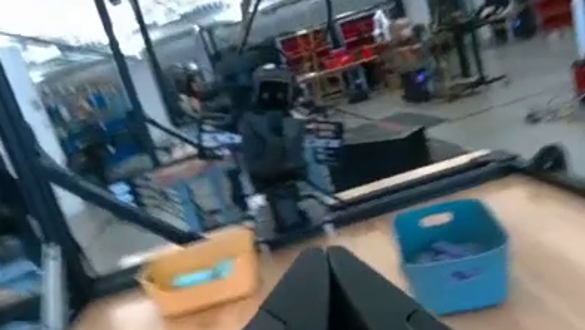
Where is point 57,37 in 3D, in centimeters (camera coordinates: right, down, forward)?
(-225.9, -121.4, 461.2)

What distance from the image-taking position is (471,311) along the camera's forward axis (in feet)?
1.46

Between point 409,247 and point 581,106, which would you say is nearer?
point 409,247

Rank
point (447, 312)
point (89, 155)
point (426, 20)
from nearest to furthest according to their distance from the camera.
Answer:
point (447, 312) → point (89, 155) → point (426, 20)

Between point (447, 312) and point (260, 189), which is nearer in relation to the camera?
point (447, 312)

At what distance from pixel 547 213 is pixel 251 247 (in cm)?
37.7

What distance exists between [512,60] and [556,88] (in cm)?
80.7

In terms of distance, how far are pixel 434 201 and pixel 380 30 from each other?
16.867 feet

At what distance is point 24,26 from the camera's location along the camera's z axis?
4451 mm

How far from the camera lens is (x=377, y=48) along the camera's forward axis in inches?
222.77

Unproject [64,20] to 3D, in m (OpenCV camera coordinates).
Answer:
(-2.160, -1.366, 4.562)

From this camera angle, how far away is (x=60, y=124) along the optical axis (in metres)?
4.88

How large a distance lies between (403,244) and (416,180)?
0.27 metres

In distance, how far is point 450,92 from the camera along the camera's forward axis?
19.513ft

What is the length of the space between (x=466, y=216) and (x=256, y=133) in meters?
0.28

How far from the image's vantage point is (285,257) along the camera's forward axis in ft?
2.31

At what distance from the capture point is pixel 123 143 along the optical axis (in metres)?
2.42

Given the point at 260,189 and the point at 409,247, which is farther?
the point at 260,189

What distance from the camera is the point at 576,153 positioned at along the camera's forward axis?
129.76 inches

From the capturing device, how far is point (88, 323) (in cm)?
67.8

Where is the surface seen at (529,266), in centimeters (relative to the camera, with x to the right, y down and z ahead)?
(24.3, 10.5, 49.2)

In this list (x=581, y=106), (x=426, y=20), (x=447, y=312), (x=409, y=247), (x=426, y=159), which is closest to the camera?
(x=447, y=312)

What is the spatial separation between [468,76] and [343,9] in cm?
171.6
